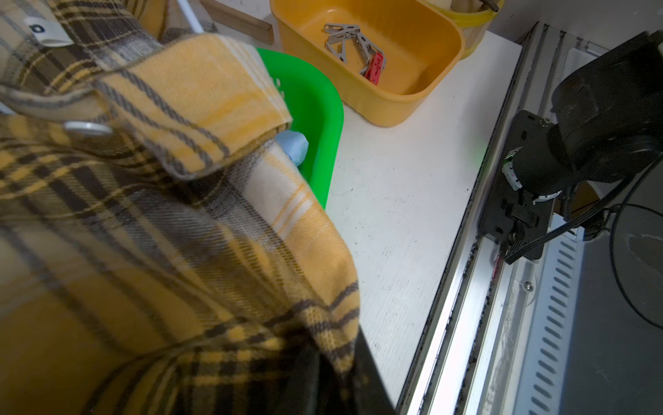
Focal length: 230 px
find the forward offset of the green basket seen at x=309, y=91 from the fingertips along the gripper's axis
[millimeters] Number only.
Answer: 182
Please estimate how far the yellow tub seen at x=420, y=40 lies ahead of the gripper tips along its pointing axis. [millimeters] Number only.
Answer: 346
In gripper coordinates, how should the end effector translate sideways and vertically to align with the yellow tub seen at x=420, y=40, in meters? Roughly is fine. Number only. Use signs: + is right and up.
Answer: 0.13, 0.13
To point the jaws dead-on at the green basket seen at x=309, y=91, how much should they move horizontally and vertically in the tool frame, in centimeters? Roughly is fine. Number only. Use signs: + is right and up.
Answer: -2, 8
